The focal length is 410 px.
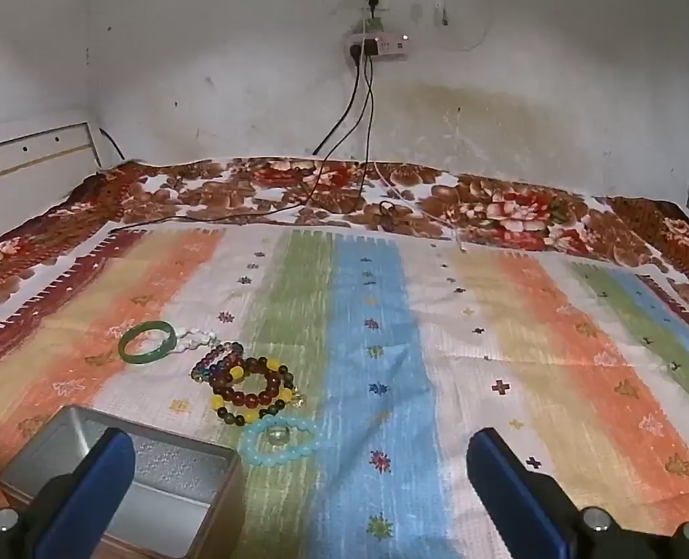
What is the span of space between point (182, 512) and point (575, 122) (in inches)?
53.76

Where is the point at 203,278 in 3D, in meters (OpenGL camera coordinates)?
(-0.222, 0.005, -0.618)

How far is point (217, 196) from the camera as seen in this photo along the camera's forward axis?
1009 mm

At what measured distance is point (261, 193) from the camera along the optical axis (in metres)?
1.037

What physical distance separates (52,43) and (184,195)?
784mm

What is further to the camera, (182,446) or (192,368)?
(192,368)

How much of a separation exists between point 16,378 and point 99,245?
459 millimetres

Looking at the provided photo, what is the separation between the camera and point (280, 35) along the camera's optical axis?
1.070m

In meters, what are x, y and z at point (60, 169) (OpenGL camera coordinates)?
(-0.870, 0.372, -1.017)

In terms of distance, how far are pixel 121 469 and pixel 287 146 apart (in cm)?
122.6

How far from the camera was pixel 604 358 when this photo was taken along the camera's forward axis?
482 mm

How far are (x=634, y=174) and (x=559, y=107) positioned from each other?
35.6 cm

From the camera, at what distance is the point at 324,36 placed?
106.2cm

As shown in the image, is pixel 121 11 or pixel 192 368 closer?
pixel 192 368

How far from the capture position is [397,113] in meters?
1.140

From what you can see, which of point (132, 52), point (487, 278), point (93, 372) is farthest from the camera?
point (132, 52)

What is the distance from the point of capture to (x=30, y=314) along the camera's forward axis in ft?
1.558

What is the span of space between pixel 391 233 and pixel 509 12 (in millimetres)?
825

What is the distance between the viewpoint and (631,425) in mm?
354

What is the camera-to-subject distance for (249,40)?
1.081m

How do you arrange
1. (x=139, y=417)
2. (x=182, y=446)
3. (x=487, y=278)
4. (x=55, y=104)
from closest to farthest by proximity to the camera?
(x=182, y=446) < (x=139, y=417) < (x=487, y=278) < (x=55, y=104)

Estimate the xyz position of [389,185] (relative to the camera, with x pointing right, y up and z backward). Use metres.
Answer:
(0.126, 0.261, -1.106)

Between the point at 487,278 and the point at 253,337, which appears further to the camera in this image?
the point at 487,278
